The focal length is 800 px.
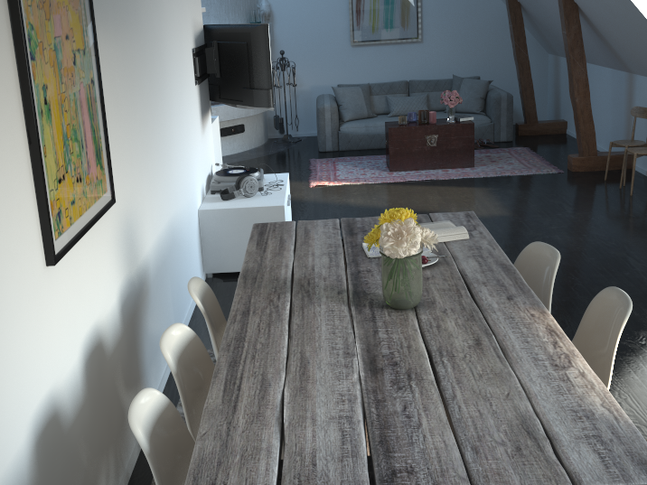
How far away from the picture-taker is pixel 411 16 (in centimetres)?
1079

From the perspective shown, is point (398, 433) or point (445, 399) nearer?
point (398, 433)

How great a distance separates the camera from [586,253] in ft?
19.1

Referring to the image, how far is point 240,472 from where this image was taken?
196 cm

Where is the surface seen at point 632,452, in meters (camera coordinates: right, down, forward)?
(0.74, 0.50, 1.98)

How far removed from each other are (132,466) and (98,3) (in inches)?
76.3

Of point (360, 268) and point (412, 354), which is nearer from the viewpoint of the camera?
point (412, 354)

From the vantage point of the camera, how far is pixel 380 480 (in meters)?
1.91

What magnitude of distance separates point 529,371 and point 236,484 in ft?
3.18

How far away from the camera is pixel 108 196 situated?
3.16 metres

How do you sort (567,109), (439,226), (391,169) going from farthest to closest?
(567,109) → (391,169) → (439,226)

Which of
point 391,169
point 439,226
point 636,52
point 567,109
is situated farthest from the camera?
point 567,109

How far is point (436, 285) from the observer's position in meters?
3.12

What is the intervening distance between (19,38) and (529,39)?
9.67 m

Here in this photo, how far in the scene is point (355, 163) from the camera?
931 cm

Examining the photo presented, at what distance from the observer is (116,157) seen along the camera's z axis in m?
3.39

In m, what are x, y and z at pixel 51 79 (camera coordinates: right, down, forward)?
(-0.87, -0.52, 2.51)

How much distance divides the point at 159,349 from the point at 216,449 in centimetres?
210

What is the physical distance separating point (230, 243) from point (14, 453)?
3513 millimetres

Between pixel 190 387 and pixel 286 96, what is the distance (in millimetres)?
8690

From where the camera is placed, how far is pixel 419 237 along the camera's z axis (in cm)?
275

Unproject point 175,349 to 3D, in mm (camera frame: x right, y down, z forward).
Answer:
(-510, 367, 2759)

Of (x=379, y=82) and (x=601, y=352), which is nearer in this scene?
(x=601, y=352)
